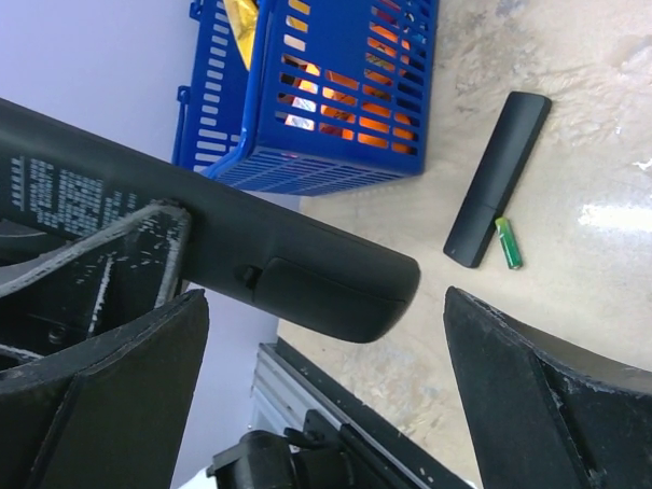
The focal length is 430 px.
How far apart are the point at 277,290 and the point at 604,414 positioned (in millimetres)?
117

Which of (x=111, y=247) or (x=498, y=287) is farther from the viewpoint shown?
(x=498, y=287)

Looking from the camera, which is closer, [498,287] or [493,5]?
[498,287]

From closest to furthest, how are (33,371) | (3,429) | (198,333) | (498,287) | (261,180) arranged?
(3,429), (33,371), (198,333), (498,287), (261,180)

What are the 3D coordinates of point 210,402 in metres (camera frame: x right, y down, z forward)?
(-0.190, 0.260, 0.694)

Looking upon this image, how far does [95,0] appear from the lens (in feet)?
1.761

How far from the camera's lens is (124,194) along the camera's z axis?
146 mm

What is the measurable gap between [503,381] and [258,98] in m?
0.274

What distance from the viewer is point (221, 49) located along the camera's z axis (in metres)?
0.578

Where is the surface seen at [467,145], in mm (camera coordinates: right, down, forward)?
(133, -93, 399)

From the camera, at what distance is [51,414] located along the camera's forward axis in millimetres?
66

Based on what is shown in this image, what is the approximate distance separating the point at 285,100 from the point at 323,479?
0.374 meters

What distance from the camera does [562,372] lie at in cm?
7.6

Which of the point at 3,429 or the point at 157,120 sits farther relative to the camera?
the point at 157,120

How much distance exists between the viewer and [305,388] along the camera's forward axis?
58.9 cm

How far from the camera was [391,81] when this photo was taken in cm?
41.6

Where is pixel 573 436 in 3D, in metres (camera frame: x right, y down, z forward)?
(0.042, 0.032, 0.070)

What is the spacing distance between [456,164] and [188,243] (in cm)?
31.7

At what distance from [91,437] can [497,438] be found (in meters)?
0.089

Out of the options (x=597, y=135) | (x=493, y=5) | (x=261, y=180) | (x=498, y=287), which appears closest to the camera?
(x=597, y=135)

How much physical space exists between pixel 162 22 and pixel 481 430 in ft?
2.104

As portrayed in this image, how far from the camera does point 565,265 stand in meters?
0.304

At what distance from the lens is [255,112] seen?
0.312 meters
